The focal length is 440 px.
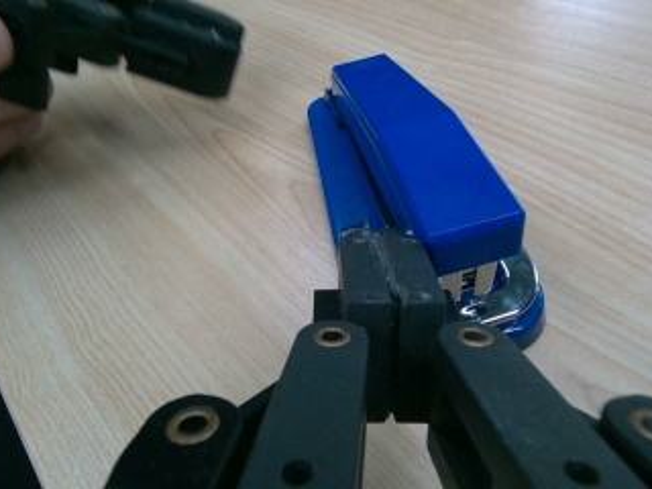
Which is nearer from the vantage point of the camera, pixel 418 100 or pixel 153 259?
pixel 418 100

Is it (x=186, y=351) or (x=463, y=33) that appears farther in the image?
(x=463, y=33)

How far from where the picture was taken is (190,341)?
15.2cm

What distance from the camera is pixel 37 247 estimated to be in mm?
192

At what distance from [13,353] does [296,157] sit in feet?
0.431

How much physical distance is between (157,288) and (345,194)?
0.078m

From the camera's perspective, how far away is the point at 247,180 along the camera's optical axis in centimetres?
19.6

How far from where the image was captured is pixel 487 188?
107mm

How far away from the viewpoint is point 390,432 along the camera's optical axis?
0.123m

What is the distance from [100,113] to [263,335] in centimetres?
17.8

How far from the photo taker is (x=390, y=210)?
0.123m

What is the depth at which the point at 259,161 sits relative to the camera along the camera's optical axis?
20.1 centimetres

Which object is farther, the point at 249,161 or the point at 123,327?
the point at 249,161

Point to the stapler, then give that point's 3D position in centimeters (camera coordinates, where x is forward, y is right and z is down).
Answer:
[420, 166], at (10.4, 2.2, -1.9)

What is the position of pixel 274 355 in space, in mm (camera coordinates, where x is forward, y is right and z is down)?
(144, -17, 36)

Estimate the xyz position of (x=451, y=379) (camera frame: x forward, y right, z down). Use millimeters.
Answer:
(65, 19, 20)

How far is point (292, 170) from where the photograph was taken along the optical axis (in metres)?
0.195

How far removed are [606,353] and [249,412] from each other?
4.44 inches
